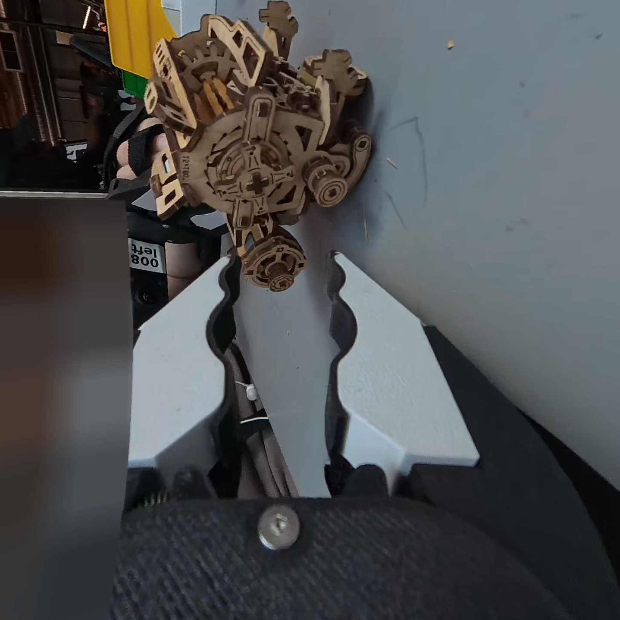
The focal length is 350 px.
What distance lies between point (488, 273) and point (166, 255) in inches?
10.85

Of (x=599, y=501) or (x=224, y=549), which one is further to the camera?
(x=599, y=501)

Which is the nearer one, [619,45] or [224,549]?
[224,549]

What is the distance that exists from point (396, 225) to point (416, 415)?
0.084 m

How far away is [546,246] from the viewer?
0.090 metres

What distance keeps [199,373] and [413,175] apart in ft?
0.328

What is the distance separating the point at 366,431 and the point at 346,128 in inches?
4.60

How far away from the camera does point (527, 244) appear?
0.308ft

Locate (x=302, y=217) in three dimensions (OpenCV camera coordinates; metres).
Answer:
(-0.006, -0.058, 0.209)

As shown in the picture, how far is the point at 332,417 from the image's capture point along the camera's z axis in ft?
0.262

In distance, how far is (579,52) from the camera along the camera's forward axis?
3.02 inches

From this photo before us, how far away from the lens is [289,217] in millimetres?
159

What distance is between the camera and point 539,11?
0.082 meters

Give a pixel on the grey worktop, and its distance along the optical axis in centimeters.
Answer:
(521, 185), 9.3 centimeters

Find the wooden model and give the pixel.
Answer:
[252,148]

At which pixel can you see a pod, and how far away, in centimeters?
(274, 267), 16.2 centimeters

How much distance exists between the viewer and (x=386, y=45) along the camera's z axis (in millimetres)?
126

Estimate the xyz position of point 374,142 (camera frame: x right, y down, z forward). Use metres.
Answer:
(0.026, -0.070, 0.140)

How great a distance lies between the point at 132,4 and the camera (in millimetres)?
407
